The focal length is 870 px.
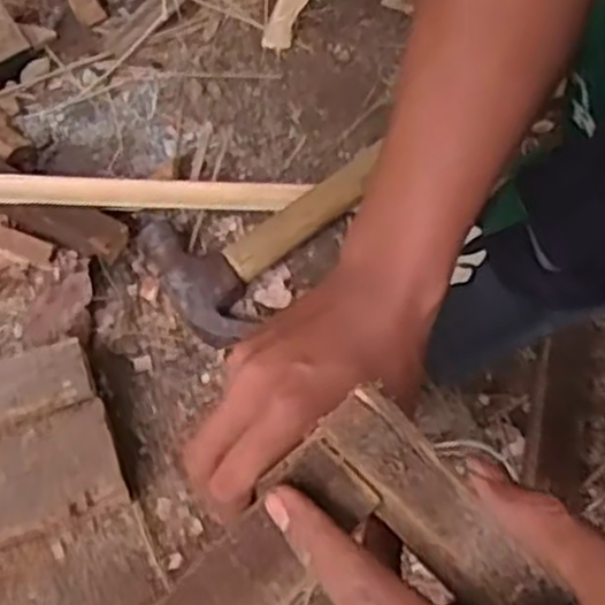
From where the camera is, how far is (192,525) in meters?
0.569

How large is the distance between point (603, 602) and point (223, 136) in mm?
515

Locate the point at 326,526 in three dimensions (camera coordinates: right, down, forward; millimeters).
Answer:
(6, 62, 261)

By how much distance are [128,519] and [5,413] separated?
4.14 inches

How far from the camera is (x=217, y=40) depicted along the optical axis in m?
0.717

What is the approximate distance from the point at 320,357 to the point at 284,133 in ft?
1.042

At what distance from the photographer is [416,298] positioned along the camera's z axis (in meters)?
0.425

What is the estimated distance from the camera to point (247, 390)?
0.407 meters

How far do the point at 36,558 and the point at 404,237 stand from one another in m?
0.314

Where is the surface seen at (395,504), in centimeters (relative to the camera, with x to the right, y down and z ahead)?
(2.7, 6.0, 28.1)

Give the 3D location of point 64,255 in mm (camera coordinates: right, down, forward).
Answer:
(-171, -34, 614)

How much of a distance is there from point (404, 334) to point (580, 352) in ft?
0.748

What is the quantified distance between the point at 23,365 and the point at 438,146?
0.960 ft

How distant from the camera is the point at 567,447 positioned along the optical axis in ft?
1.947

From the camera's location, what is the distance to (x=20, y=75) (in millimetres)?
680

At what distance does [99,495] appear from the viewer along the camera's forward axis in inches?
21.06

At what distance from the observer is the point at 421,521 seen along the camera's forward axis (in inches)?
11.02

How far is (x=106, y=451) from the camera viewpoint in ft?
1.761
